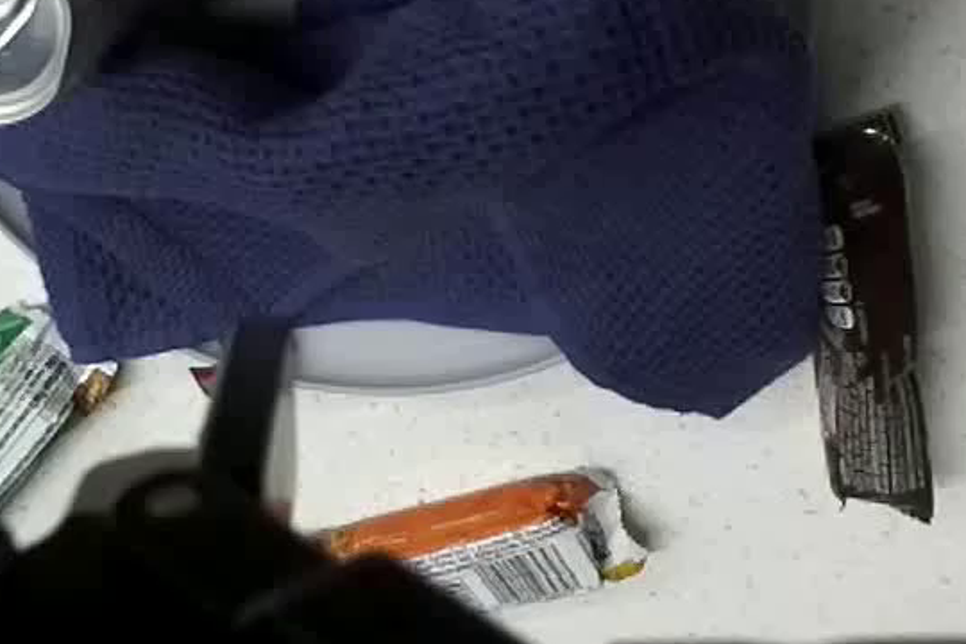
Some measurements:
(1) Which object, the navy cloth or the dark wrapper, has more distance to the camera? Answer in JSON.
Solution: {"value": "dark wrapper"}
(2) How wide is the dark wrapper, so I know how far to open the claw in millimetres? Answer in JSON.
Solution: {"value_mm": 26}
